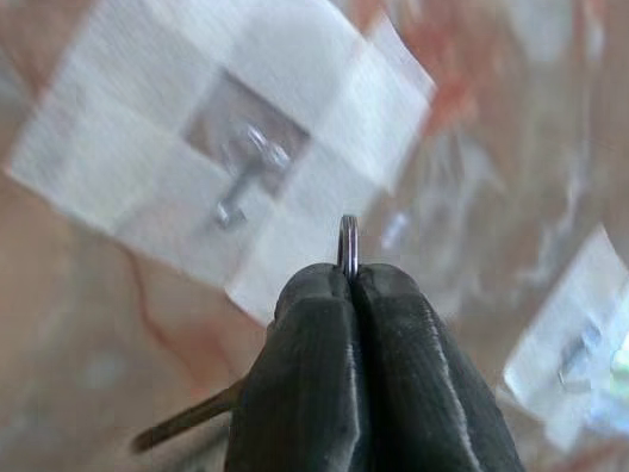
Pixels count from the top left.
[INFO] line length point (49, 295) to the taped hook seen at (236, 182): 2.5in
[INFO] the taped hook seen at (236, 182) depth value: 5.9in
[INFO] true distance point (405, 238) to point (325, 26): 3.3in
[INFO] estimated depth of point (405, 238): 7.6in
